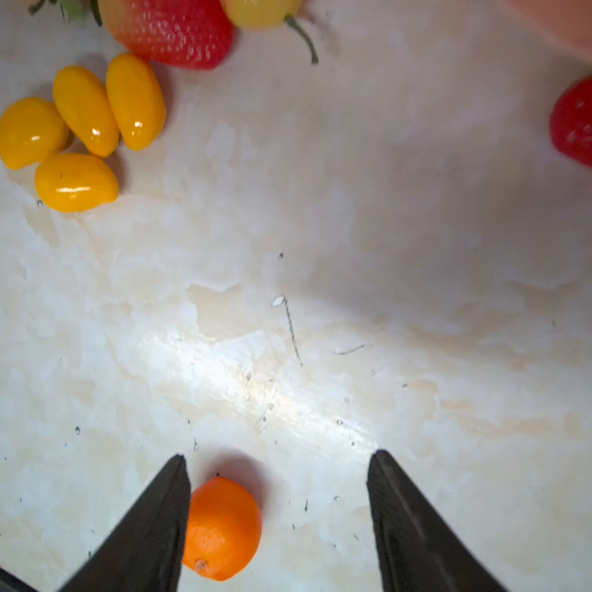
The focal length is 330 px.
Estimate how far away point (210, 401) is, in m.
0.181
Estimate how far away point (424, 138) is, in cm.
14.9
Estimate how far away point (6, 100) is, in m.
0.183
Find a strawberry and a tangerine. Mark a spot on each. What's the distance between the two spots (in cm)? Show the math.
Strawberry: at (171, 31), depth ≈ 13.9 cm
Tangerine: at (224, 525), depth ≈ 15.9 cm
Offset in the image plane ≈ 20.7 cm
Depth offset = 15.9 - 13.9 = 2.0 cm
Total distance = sqrt(offset in the image plane^2 + depth offset^2) = sqrt(20.7^2 + 2.0^2) = 20.8 cm
